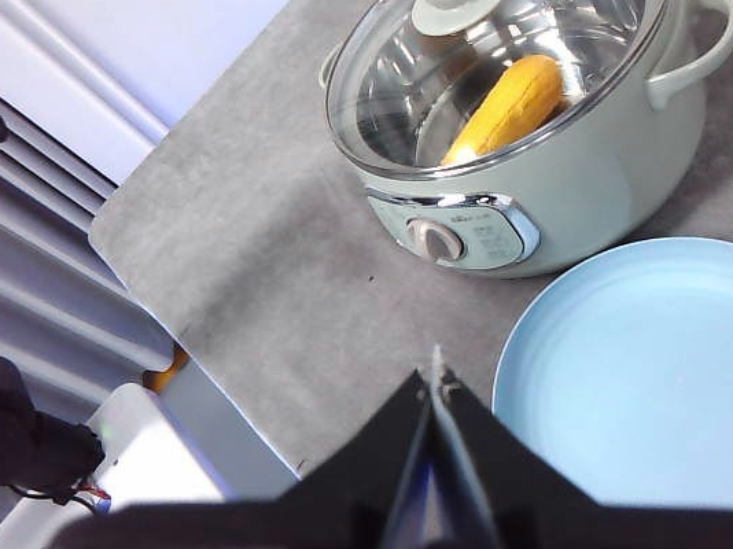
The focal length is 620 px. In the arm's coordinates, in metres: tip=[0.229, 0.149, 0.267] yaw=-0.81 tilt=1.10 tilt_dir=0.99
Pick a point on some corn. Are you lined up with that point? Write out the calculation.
Corn: pixel (525, 96)
Going straight down, the gripper lands: below the image
Error right in the image ≈ 0.000 m
Error up in the image ≈ 0.300 m
Image right, in the arm's axes = (cos(yaw), sin(yaw)) = (cos(-0.81), sin(-0.81)) = (0.689, -0.724)
Image up, in the arm's axes = (-sin(yaw), cos(yaw)) = (0.724, 0.689)
Move = error right × image right + error up × image up = 0.000 × (0.689, -0.724) + 0.300 × (0.724, 0.689) = (0.217, 0.207) m
Goal = tip + move = (0.229, 0.149) + (0.217, 0.207) = (0.446, 0.356) m
Distance to move = √(0.217² + 0.207²) = 0.300 m
Lined up (within 0.02 m)? 0.300 ≥ 0.02, so no
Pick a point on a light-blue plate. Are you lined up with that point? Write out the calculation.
Light-blue plate: pixel (684, 374)
Going straight down, the gripper lands: below the image
Error right in the image ≈ 0.054 m
Error up in the image ≈ 0.116 m
Image right, in the arm's axes = (cos(yaw), sin(yaw)) = (cos(-0.81), sin(-0.81)) = (0.689, -0.724)
Image up, in the arm's axes = (-sin(yaw), cos(yaw)) = (0.724, 0.689)
Move = error right × image right + error up × image up = 0.054 × (0.689, -0.724) + 0.116 × (0.724, 0.689) = (0.121, 0.041) m
Goal = tip + move = (0.229, 0.149) + (0.121, 0.041) = (0.350, 0.190) m
Distance to move = √(0.121² + 0.041²) = 0.128 m
Lined up (within 0.02 m)? 0.128 ≥ 0.02, so no
